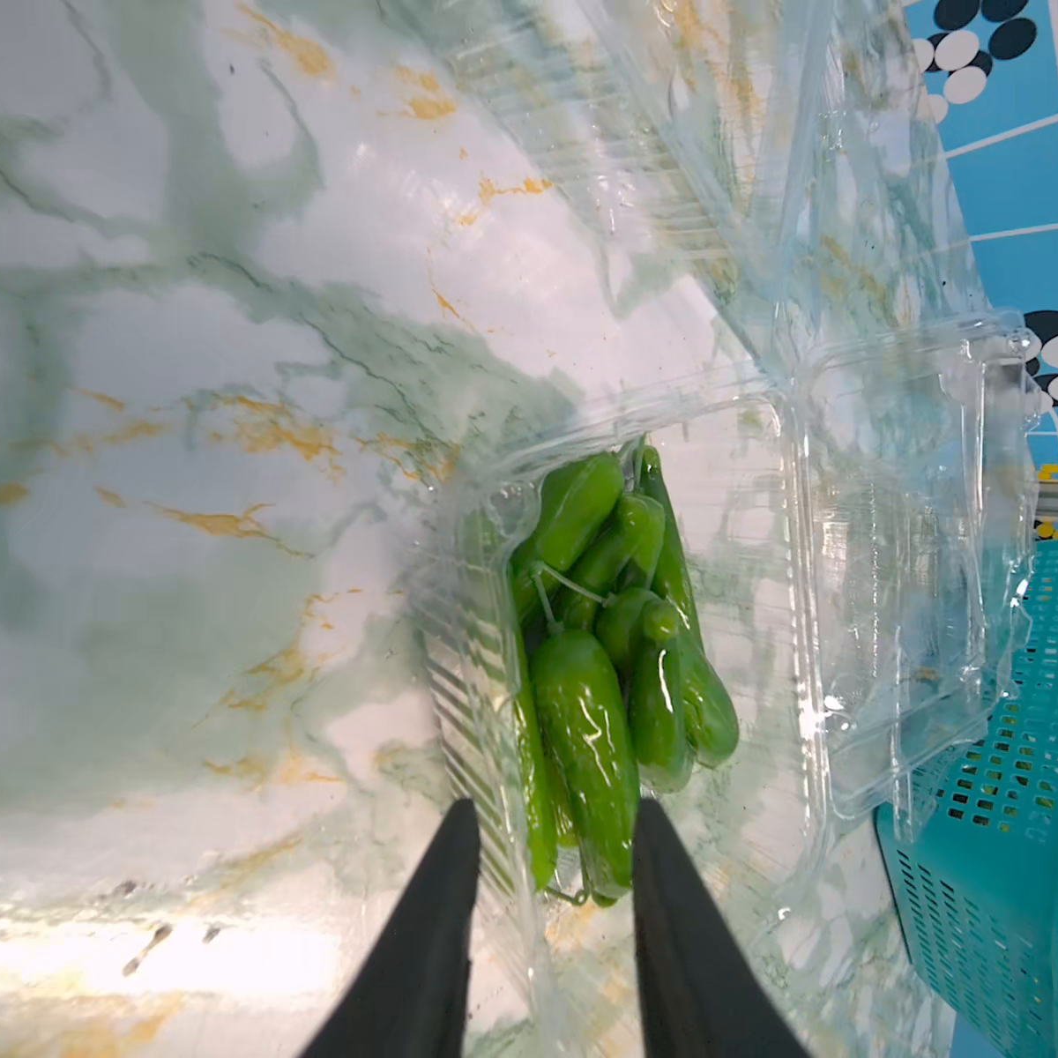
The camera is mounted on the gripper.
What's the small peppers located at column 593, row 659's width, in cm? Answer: 2.1 cm
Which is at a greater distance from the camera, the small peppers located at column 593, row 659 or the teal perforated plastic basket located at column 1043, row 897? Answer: the teal perforated plastic basket
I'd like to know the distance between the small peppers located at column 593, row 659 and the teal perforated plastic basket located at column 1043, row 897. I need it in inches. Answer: 12.6 in
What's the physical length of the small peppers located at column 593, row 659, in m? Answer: 0.070 m
